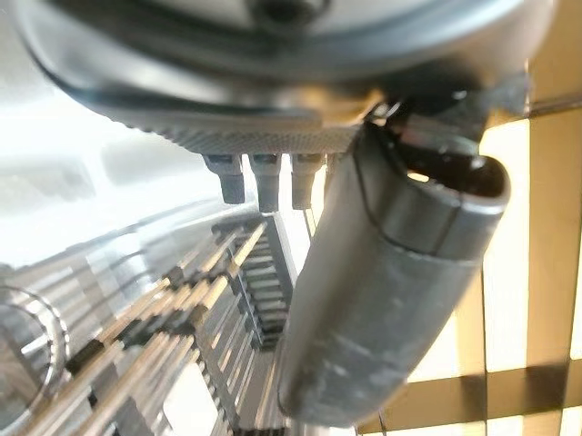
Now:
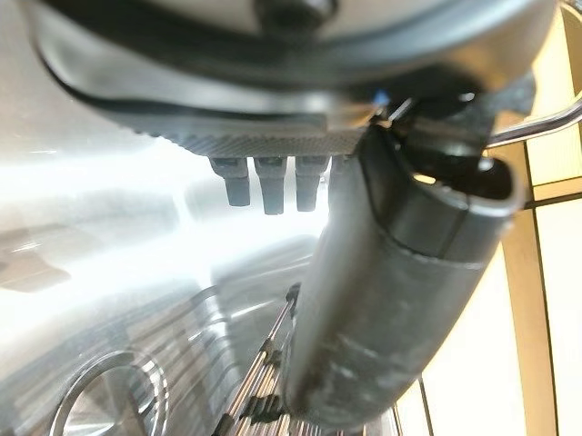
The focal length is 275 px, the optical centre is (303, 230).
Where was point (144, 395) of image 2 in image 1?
[30, 338]
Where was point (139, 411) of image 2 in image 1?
[24, 354]
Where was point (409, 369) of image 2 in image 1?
on the gripper
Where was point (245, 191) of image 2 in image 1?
moved
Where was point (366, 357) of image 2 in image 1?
on the gripper
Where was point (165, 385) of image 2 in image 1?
[64, 328]
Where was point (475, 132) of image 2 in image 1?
on the gripper
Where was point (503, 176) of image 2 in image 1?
on the gripper
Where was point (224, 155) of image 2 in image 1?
on the gripper
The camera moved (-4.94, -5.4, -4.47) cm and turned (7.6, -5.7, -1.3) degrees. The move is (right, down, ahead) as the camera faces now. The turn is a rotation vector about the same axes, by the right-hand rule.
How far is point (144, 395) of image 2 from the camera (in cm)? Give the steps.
Same point in image 1: (30, 338)
Lens distortion: small
Without the rotation = (30, 338) rotated by (-7.6, 5.7, 1.3) degrees = (63, 365)
Disparity in x = 63 − 144 = -81 px
Pixels from centre = 63 − 303 = -240 px
Depth = (focal length × move right − pixels from centre × move ahead) ÷ disparity = (275 × (-4.94) − (-240) × (-4.47)) ÷ (-81) = (-1358.5 − 1072.8) ÷ (-81) = -2431.3 ÷ (-81) = 30.0 cm
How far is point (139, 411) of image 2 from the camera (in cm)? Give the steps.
Same point in image 1: (24, 354)
Lens distortion: small
Without the rotation = (24, 354) rotated by (-7.6, 5.7, 1.3) degrees = (56, 381)
Disparity in x = 56 − 139 = -83 px
Pixels from centre = 56 − 303 = -247 px
Depth = (focal length × move right − pixels from centre × move ahead) ÷ disparity = (275 × (-4.94) − (-247) × (-4.47)) ÷ (-83) = (-1358.5 − 1104.09) ÷ (-83) = -2462.59 ÷ (-83) = 29.7 cm
